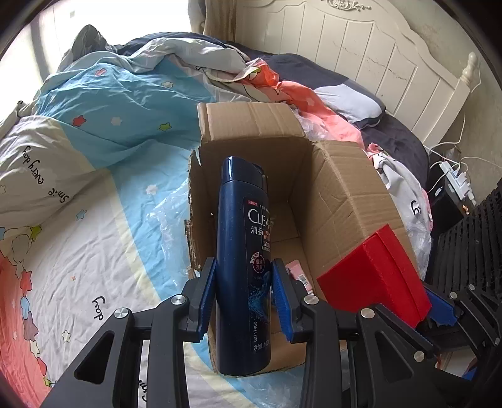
How wide must the gripper open to fit around the bottle? Approx. 1.2 inches
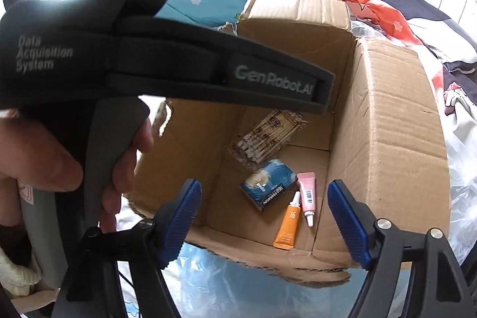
How wide must the gripper open to fit around the blue packet? Approx. 1.7 inches
